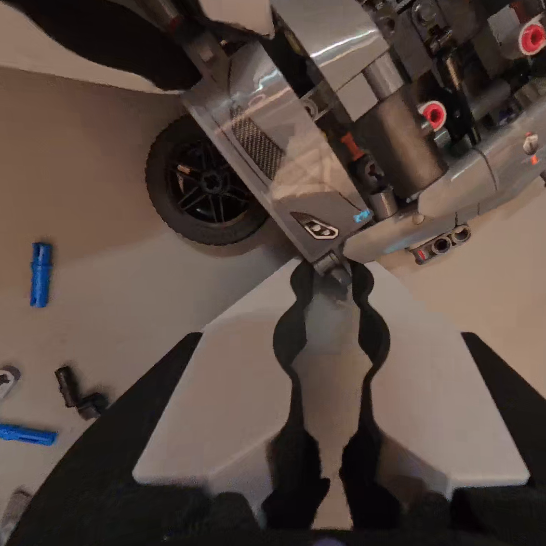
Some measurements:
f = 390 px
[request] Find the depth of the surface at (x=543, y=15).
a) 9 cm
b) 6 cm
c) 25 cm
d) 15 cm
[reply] a
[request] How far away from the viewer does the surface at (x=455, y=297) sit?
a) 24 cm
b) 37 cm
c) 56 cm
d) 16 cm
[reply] d
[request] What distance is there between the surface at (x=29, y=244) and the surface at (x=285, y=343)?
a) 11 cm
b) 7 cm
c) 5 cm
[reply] a
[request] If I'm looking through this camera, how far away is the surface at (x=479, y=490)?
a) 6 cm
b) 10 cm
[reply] a
